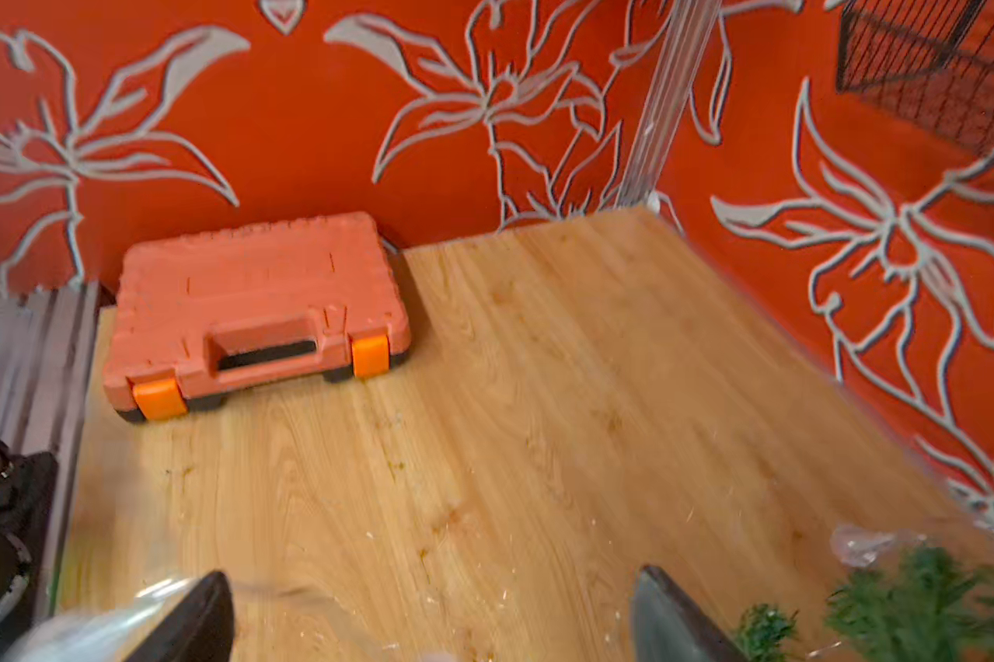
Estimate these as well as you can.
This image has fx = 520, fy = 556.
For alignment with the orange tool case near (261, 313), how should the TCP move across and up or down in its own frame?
Left: 6.6 inches, down: 5.7 inches.
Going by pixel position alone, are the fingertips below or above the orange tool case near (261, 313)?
Below.
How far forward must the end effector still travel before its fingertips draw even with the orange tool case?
14.7 inches.
